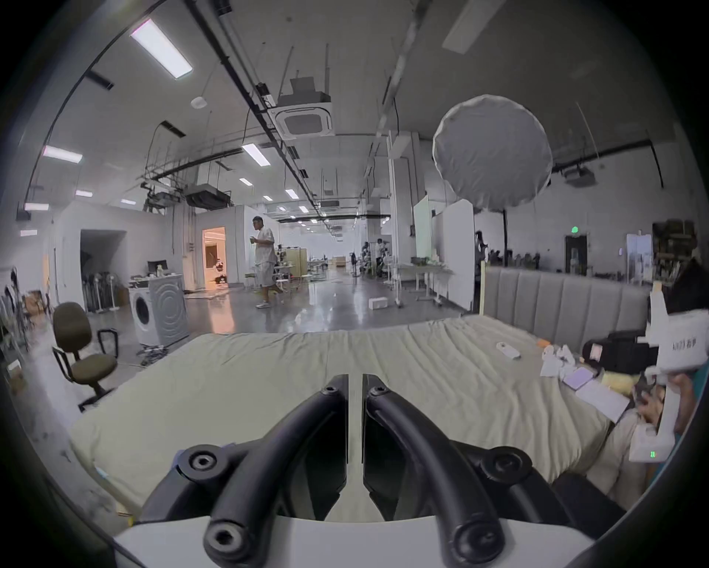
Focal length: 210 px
Prompt: I want to know how far pixel 289,243 is from the camera. Measure in m. Roughly is fine.
Response: 7.3 meters

Prompt: Give me the depth of pixel 334,158. Measure in m. Roughly is fine.
Response: 6.7 meters

Prompt: Which is at less depth: pixel 245,118 or pixel 294,241?
Response: Pixel 245,118

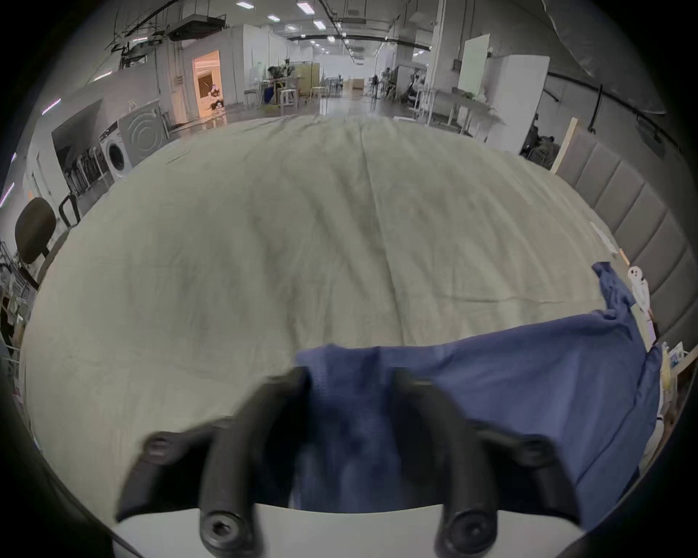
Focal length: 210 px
Prompt: I want to know how far pixel 236,338 is from the camera. Measure in m. Roughly is fine.
Response: 0.1 meters

Prompt: Give me the depth of pixel 495,161. Measure in m. Roughly is fine.
Response: 0.4 meters

Prompt: Which is at less depth: pixel 191,422 or pixel 401,234?
Response: Pixel 191,422

